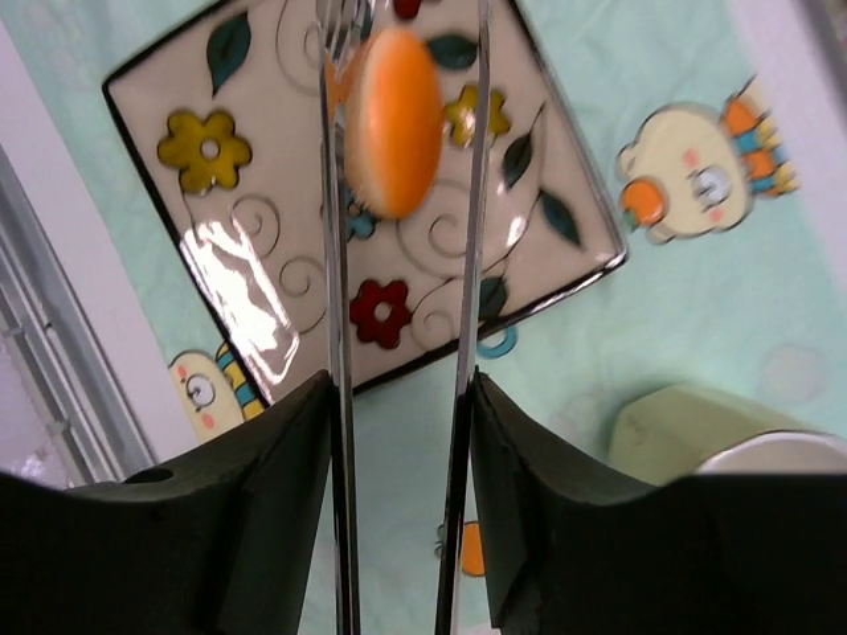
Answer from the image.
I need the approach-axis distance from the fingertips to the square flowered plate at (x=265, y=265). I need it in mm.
124 mm

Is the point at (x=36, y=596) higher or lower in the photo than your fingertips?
lower

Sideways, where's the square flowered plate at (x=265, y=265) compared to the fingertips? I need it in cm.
left 8.2 cm

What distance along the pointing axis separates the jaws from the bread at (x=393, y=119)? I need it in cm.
12.8 cm

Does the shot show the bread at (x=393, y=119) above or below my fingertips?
above

